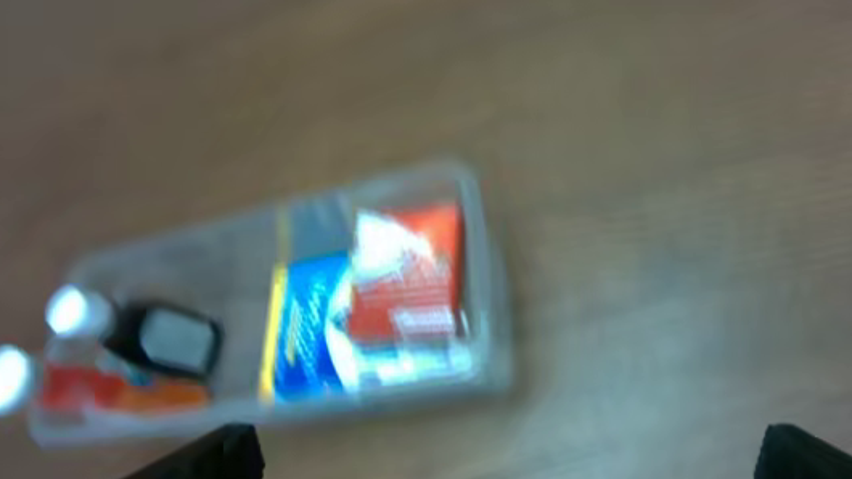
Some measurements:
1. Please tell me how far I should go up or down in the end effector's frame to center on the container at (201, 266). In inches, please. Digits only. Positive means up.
-3.9
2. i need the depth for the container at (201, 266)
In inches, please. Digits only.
15.9
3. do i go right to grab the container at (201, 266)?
nope
